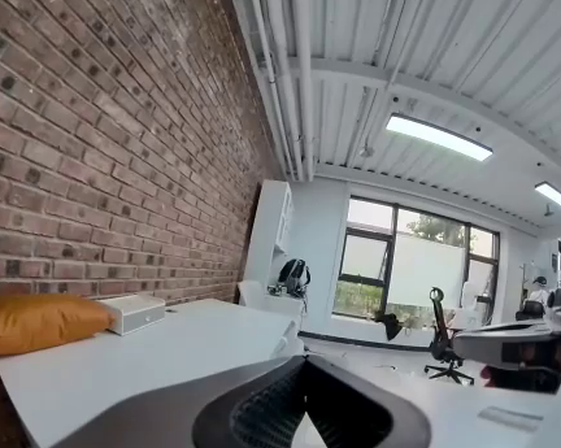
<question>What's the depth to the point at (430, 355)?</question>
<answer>roughly 2.170 meters</answer>
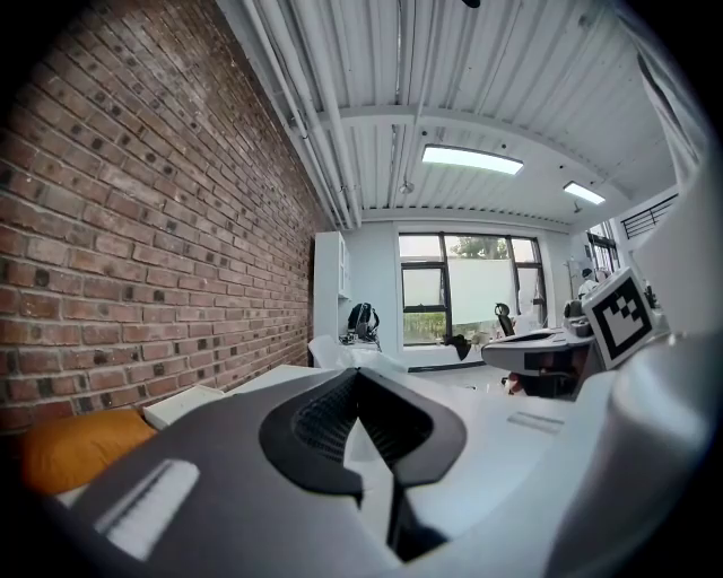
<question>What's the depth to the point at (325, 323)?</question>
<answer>roughly 1.580 meters</answer>
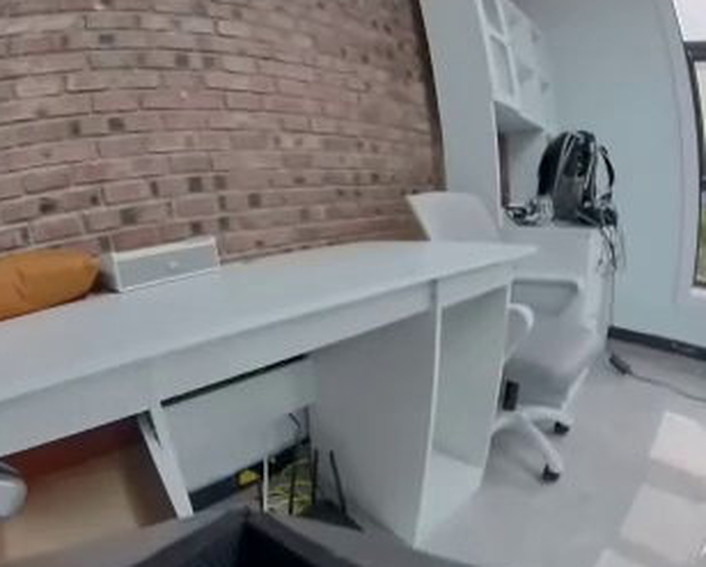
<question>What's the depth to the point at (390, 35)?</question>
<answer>roughly 1.379 meters</answer>
